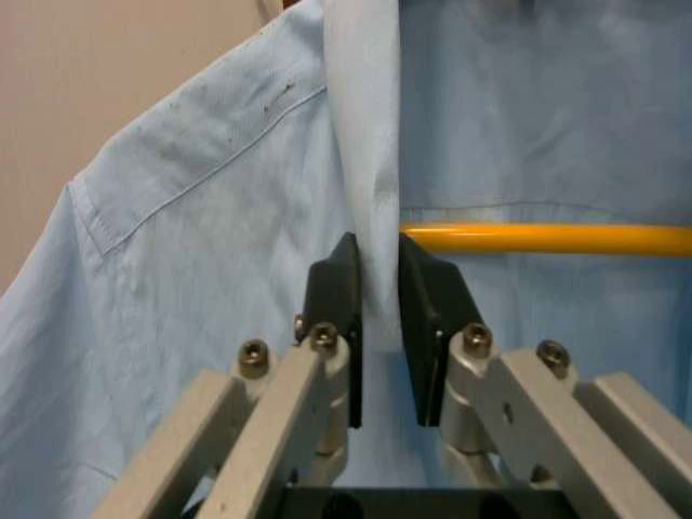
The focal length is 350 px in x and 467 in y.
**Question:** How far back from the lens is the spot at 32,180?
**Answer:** 16.2 inches

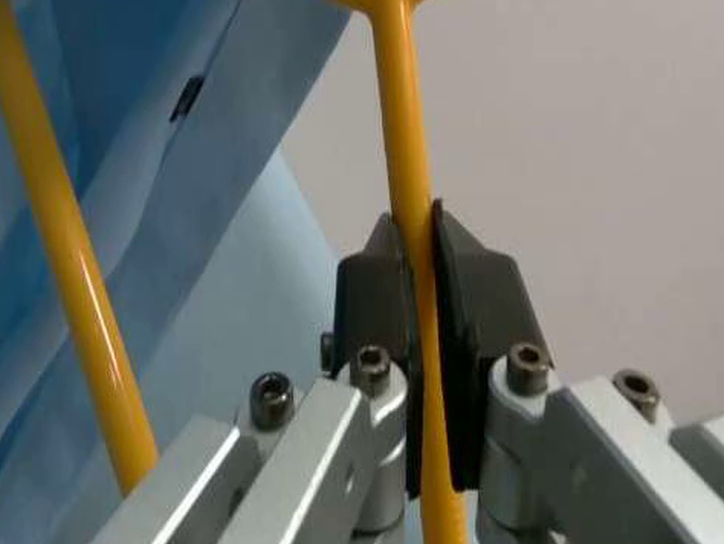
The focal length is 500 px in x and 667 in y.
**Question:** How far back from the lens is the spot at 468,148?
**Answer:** 23.2 inches

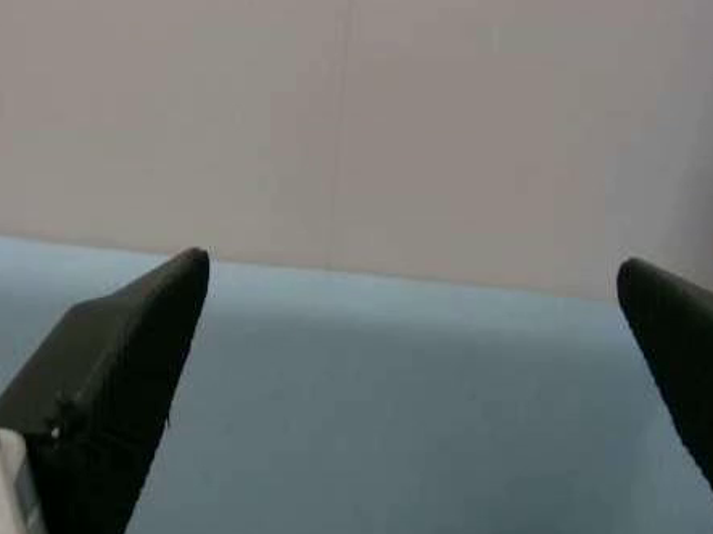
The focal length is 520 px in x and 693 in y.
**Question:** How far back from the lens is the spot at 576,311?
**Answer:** 33.1 inches

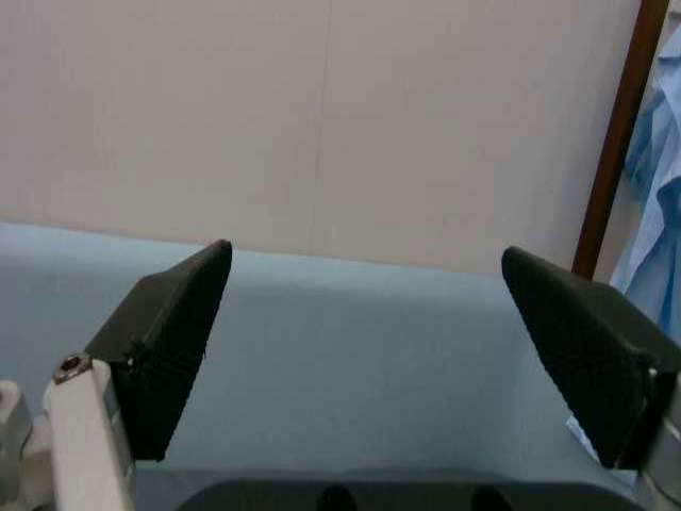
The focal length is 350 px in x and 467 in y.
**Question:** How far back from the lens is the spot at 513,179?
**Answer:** 33.8 inches

